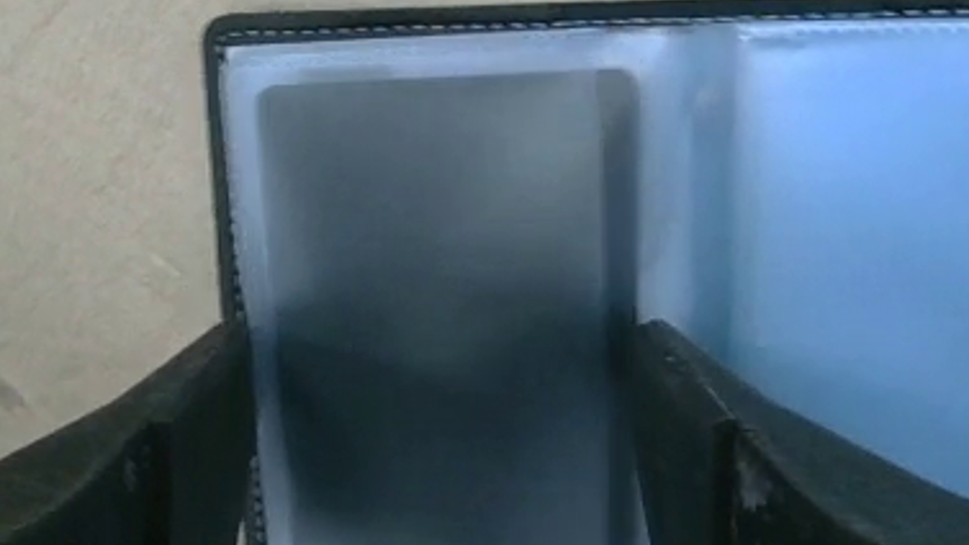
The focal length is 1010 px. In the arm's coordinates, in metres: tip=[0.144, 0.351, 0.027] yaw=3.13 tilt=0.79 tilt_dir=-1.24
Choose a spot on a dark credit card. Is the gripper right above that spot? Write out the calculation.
Dark credit card: pixel (440, 353)
Spot straight below the gripper: (443, 344)
Offset right in the picture ~ -0.001 m
Offset up in the picture ~ -0.001 m
Picture right, in the arm's axes = (cos(yaw), sin(yaw)) = (cos(3.13), sin(3.13)) = (-1.000, 0.012)
Picture up, in the arm's axes = (-sin(yaw), cos(yaw)) = (-0.012, -1.000)
Move = offset right * picture right + offset up * picture up = -0.001 * (-1.000, 0.012) + (-0.001) * (-0.012, -1.000) = (0.001, 0.001) m
Goal = tip + move = (0.144, 0.351) + (0.001, 0.001) = (0.145, 0.352) m
Length of the move = sqrt(0.001**2 + 0.001**2) = 0.001 m
Lined up (within 0.02 m)? 0.001 < 0.02, so yes
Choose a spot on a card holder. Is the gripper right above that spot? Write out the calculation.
Card holder: pixel (949, 248)
Spot straight below the gripper: (443, 344)
Offset right in the picture ~ 0.068 m
Offset up in the picture ~ 0.017 m
Picture right, in the arm's axes = (cos(yaw), sin(yaw)) = (cos(3.13), sin(3.13)) = (-1.000, 0.012)
Picture up, in the arm's axes = (-sin(yaw), cos(yaw)) = (-0.012, -1.000)
Move = offset right * picture right + offset up * picture up = 0.068 * (-1.000, 0.012) + 0.017 * (-0.012, -1.000) = (-0.068, -0.016) m
Goal = tip + move = (0.144, 0.351) + (-0.068, -0.016) = (0.076, 0.335) m
Length of the move = sqrt((-0.068)**2 + (-0.016)**2) = 0.070 m
Lined up (within 0.02 m)? 0.070 >= 0.02, so no
